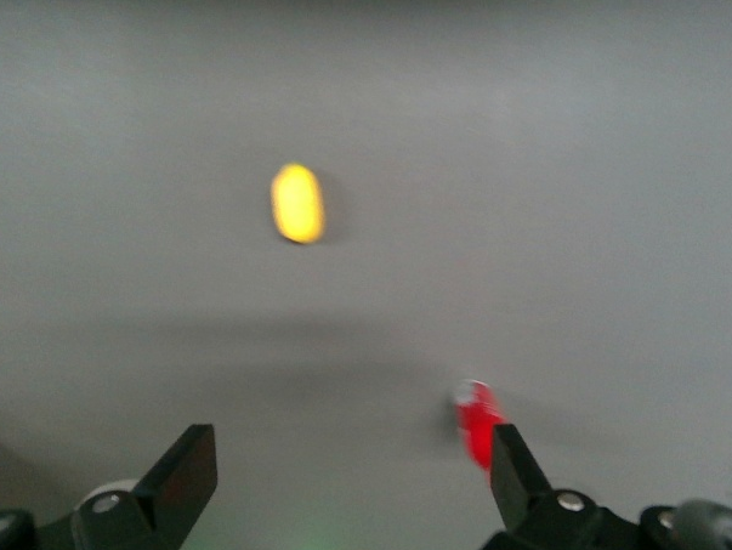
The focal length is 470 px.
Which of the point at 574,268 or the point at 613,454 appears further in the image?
the point at 613,454

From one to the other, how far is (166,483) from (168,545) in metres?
0.015

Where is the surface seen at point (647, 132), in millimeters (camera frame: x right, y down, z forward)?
(328, -166, 531)

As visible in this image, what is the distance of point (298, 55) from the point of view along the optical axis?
0.518 meters

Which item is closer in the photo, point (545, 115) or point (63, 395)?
point (545, 115)

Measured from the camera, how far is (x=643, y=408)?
0.602 meters

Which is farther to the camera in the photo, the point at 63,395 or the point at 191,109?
the point at 63,395

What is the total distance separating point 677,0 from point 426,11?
0.913ft

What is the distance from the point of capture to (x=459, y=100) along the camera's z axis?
1.729ft

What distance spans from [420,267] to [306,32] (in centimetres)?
29.6

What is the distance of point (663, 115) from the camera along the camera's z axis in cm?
52.7

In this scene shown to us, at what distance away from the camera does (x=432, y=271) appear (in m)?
0.567

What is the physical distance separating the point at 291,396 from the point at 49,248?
0.342 m

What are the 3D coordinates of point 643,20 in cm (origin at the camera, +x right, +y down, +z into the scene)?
(31.0, -28.4, 50.7)

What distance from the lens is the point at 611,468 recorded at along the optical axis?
620 mm

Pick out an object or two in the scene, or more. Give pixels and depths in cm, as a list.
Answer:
- bottle (477, 423): 49.6 cm

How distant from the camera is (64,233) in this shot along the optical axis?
0.560 metres

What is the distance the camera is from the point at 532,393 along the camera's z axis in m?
0.599
